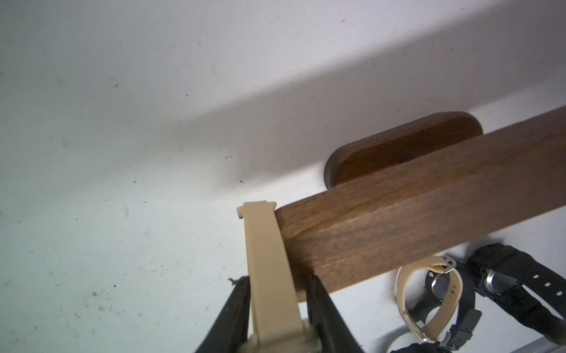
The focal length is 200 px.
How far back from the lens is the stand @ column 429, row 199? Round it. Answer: About 9 centimeters
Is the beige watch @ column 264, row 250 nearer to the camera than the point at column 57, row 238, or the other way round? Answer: The beige watch @ column 264, row 250
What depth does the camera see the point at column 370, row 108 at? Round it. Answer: About 16 centimeters
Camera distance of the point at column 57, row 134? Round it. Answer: About 14 centimeters
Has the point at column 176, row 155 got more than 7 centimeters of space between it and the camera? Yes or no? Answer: Yes
